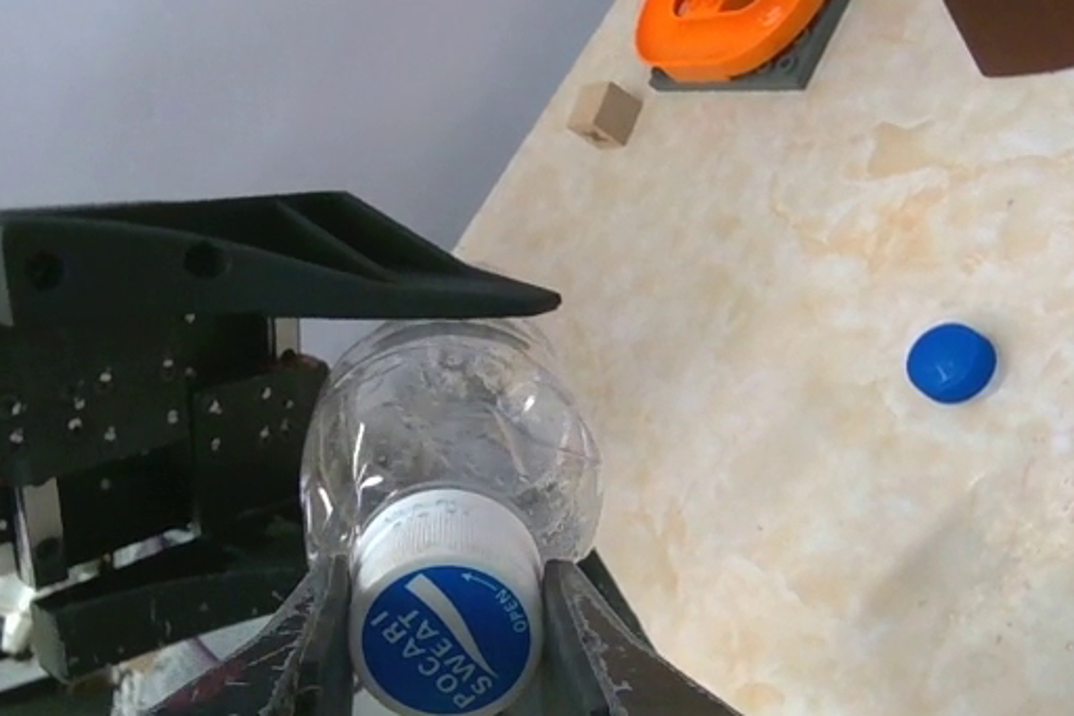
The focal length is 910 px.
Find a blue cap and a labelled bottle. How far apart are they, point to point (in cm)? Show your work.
Blue cap: at (951, 365), depth ≈ 34.4 cm
Labelled bottle: at (409, 453), depth ≈ 16.5 cm
Offset in the image plane ≈ 19.6 cm
Depth offset = 34.4 − 16.5 = 17.9 cm
Total distance = √(offset in the image plane² + depth offset²) = √(19.6² + 17.9²) = 26.5 cm
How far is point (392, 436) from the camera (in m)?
0.168
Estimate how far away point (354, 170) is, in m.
0.736
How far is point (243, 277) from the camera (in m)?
0.199
